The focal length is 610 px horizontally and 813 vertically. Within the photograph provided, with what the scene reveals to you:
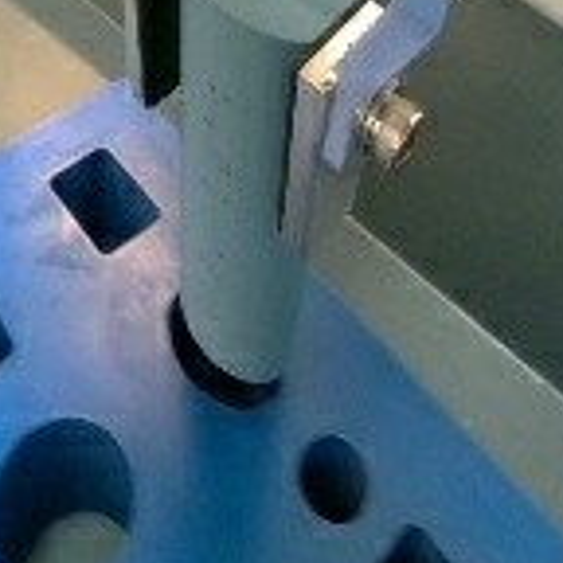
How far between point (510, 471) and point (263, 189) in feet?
0.56

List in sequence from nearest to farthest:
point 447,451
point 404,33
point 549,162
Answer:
point 404,33
point 447,451
point 549,162

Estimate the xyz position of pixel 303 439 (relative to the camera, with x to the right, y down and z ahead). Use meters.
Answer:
(0.006, 0.038, 0.198)

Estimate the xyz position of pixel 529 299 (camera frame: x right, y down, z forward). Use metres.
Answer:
(0.109, 0.006, 0.285)

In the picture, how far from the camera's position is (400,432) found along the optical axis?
0.672 ft

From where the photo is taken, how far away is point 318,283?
0.763 ft

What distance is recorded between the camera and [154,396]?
197mm

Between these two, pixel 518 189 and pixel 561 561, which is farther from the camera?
pixel 518 189

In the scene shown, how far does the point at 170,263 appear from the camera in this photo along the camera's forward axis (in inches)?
8.93

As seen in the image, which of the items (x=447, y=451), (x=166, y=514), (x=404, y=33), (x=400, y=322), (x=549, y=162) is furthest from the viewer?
(x=400, y=322)

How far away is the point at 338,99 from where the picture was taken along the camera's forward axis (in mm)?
113

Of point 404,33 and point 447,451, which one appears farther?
point 447,451

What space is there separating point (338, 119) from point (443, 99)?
7.17 inches

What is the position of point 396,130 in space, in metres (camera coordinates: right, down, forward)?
(0.020, -0.020, 0.109)

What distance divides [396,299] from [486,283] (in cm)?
4.0

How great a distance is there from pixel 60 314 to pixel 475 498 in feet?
0.47

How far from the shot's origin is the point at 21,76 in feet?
1.15

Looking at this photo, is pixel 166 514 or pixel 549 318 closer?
pixel 166 514

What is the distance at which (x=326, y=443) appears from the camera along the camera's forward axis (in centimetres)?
20.2

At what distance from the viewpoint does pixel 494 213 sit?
28.4 centimetres

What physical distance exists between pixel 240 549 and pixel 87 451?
5.9 centimetres

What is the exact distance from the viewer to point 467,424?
0.27m

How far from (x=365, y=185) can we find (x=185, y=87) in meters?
0.19
